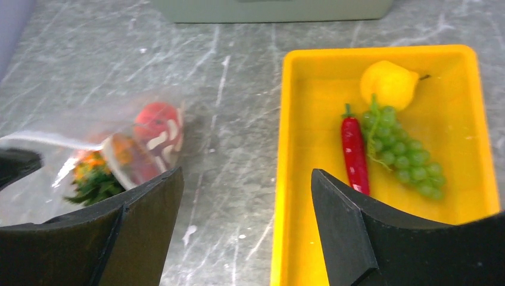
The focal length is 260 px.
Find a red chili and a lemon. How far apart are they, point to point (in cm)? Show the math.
Red chili: at (353, 145), depth ≈ 35.6 cm
Lemon: at (388, 80), depth ≈ 33.4 cm
Offset in the image plane ≈ 9.3 cm
Depth offset = 35.6 − 33.4 = 2.2 cm
Distance = √(offset in the image plane² + depth offset²) = √(9.3² + 2.2²) = 9.6 cm
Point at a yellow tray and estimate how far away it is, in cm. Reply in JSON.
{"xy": [442, 118], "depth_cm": 36.9}
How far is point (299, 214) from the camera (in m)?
0.369
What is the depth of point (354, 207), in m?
0.087
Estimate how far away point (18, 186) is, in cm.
47.5
